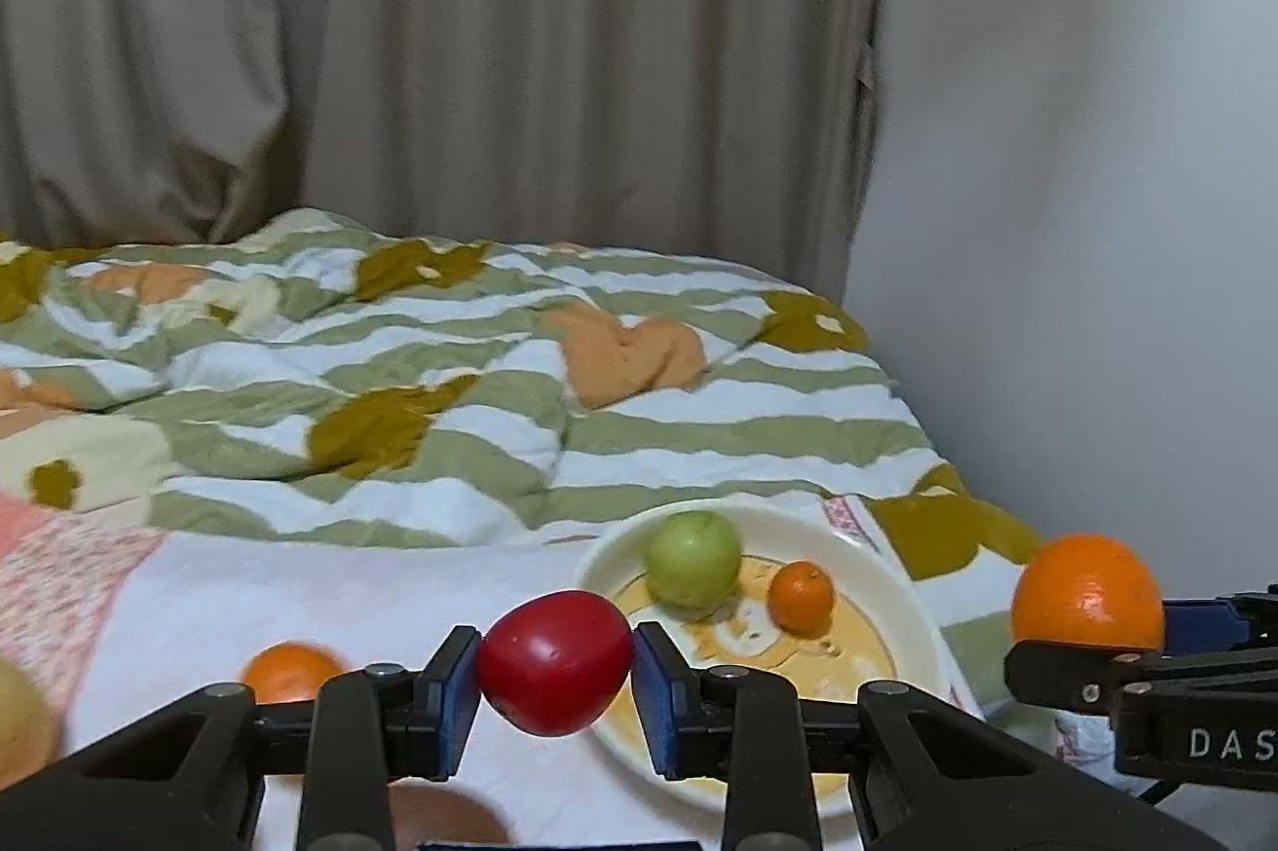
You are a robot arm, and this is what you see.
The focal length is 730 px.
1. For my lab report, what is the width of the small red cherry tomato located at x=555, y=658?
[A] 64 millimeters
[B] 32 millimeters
B
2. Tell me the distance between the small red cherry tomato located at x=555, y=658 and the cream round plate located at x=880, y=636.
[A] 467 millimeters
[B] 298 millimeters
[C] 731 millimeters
B
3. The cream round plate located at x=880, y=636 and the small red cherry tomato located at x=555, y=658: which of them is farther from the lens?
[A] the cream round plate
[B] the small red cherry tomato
A
